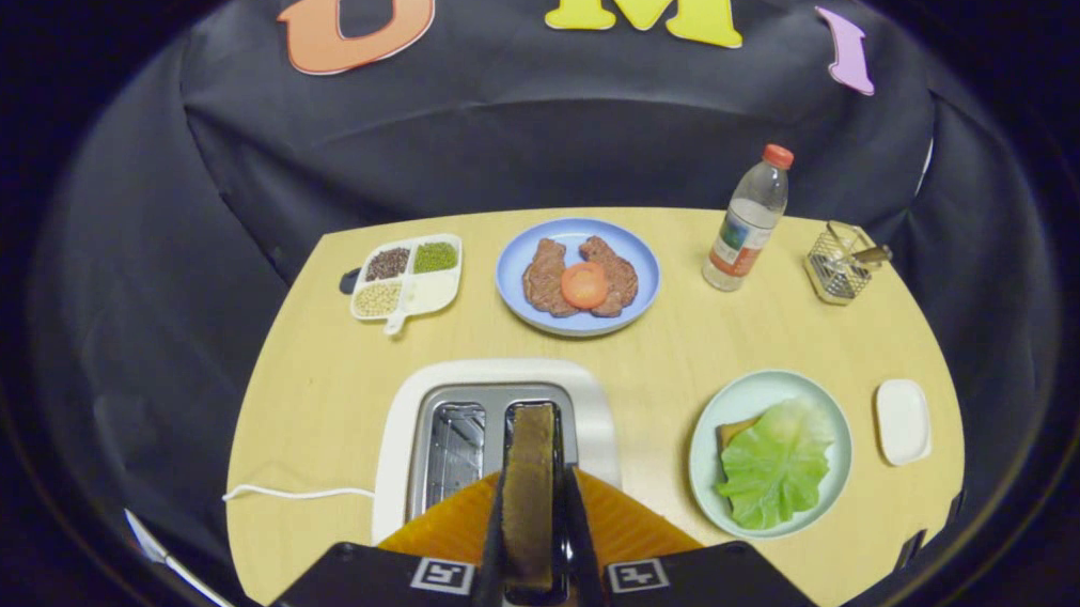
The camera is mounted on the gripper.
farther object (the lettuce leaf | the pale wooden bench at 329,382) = the pale wooden bench
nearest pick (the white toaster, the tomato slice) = the white toaster
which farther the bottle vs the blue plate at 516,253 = the blue plate
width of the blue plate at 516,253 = 0.211 m
